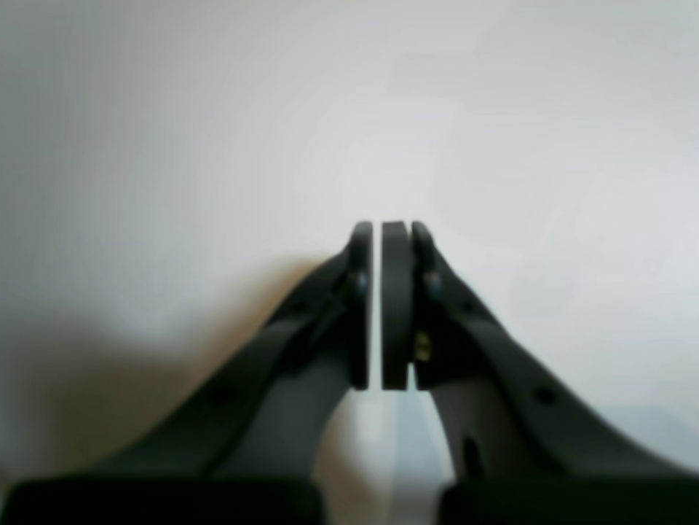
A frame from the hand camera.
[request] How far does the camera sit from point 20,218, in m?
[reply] 0.227 meters
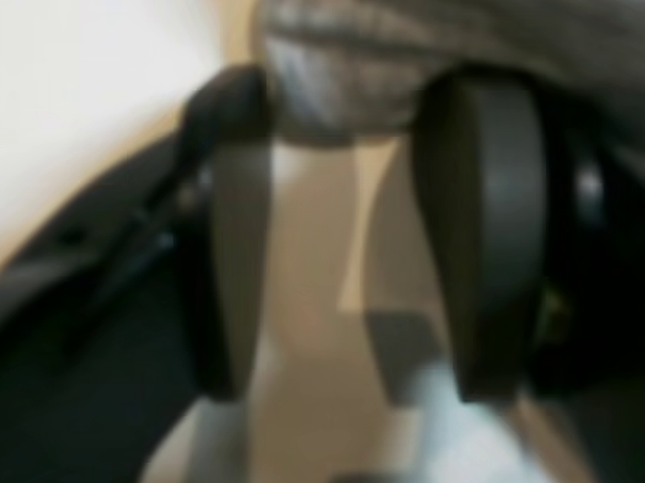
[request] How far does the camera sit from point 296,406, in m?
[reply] 0.134 meters
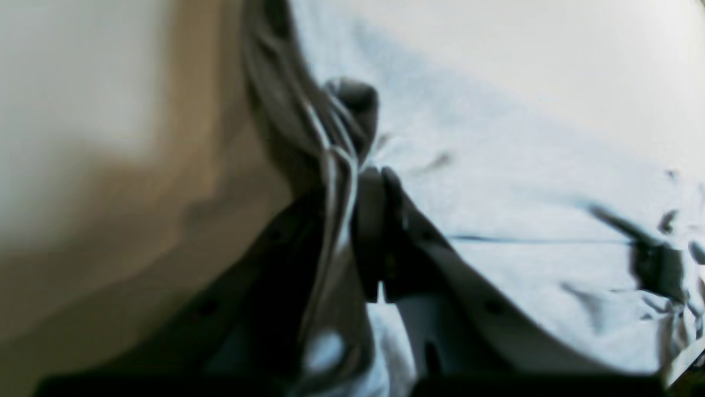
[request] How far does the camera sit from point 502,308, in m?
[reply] 0.063 meters
